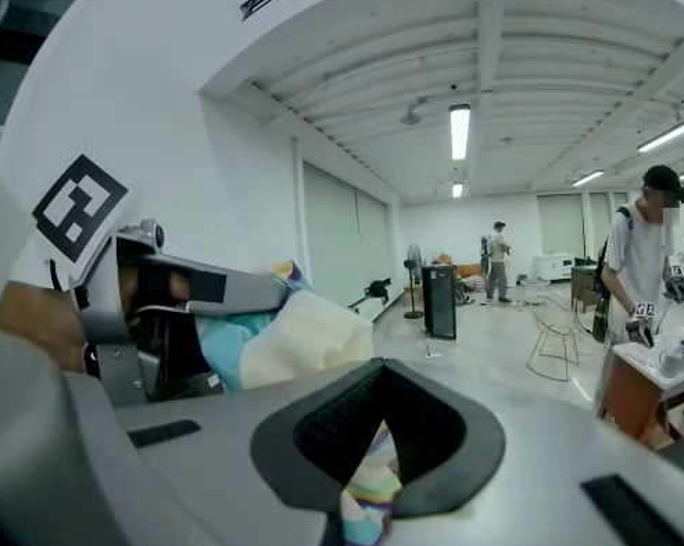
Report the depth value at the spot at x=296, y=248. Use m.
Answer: 2.266 m.
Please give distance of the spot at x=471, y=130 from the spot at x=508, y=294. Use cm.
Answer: 415.3 cm or so.
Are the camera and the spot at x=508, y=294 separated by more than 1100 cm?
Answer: No
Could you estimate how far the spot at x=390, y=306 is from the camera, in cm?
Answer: The depth is 507.3 cm.
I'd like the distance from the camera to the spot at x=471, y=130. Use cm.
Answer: Maybe 194.6 cm.
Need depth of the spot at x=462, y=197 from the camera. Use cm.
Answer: It's 496.8 cm away.
